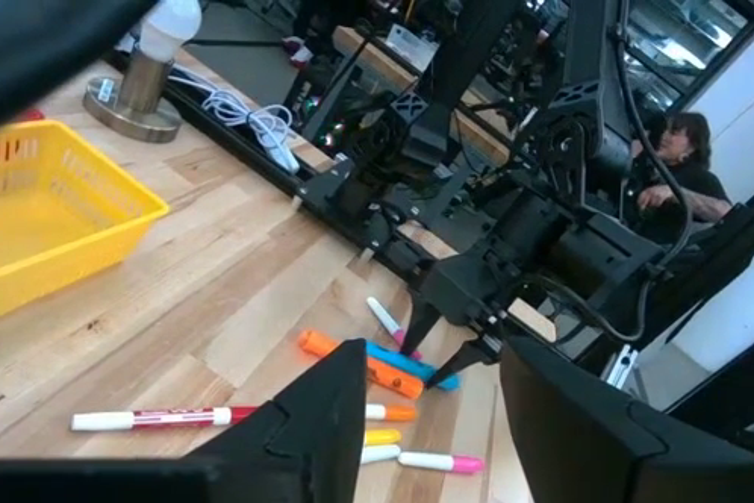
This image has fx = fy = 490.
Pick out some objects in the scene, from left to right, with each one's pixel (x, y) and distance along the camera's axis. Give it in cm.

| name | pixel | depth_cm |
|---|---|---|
| red marker | [100, 421] | 27.7 |
| lamp with light bulb | [135, 106] | 52.4 |
| white power cord | [271, 123] | 64.9 |
| orange marker | [373, 411] | 40.6 |
| pink marker | [432, 461] | 40.1 |

